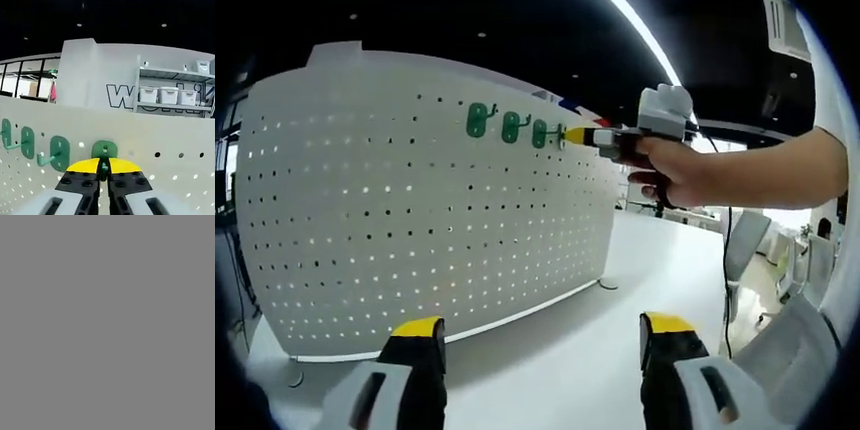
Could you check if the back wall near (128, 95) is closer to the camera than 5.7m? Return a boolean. true
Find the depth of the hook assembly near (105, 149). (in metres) around 0.13m
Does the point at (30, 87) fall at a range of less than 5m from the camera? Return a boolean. true
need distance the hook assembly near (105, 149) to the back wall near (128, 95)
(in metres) around 2.49m
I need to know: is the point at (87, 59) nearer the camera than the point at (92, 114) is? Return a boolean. false
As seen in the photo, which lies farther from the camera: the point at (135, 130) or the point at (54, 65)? the point at (54, 65)
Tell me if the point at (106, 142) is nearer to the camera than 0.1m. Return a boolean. false
